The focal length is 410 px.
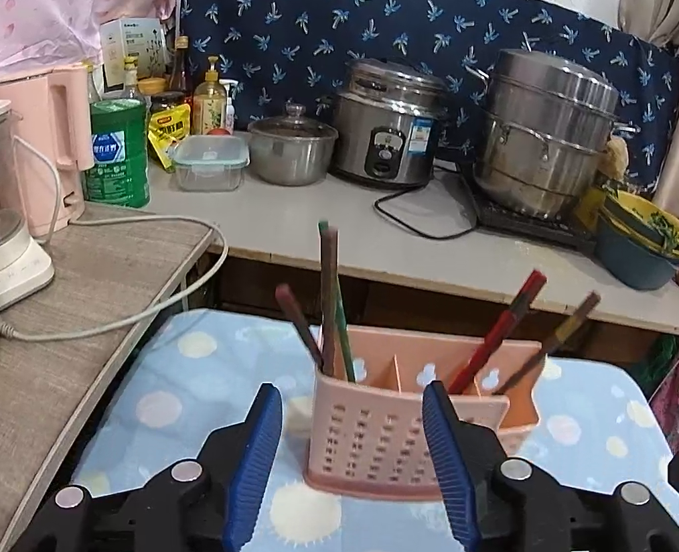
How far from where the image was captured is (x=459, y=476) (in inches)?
3.10

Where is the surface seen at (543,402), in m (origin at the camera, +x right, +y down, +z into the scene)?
(0.250, 0.155, 0.446)

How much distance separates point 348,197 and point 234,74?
565mm

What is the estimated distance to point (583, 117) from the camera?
2.047ft

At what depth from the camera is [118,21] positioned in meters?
0.722

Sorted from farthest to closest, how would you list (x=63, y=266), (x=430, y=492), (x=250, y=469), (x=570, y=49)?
1. (x=570, y=49)
2. (x=63, y=266)
3. (x=430, y=492)
4. (x=250, y=469)

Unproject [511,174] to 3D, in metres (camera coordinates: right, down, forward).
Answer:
(0.331, -0.198, 0.733)

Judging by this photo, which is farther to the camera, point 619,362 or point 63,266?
point 619,362

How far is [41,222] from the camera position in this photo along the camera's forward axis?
48.7 cm

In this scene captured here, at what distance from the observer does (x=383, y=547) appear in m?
0.288

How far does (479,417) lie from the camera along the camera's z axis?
0.881ft

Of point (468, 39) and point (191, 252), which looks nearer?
point (191, 252)

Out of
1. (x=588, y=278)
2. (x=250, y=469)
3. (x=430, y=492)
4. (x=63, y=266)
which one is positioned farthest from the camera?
(x=588, y=278)

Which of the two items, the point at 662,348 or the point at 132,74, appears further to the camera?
the point at 662,348

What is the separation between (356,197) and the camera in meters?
0.813

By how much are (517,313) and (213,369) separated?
320 millimetres

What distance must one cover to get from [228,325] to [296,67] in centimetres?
80.0

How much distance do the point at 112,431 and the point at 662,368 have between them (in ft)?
3.613

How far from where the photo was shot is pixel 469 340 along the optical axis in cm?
31.2

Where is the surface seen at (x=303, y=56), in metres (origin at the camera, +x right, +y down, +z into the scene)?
(-0.098, -0.583, 0.984)

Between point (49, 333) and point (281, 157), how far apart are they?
0.555m

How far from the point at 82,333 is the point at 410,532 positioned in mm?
364

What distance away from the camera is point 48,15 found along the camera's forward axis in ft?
1.559
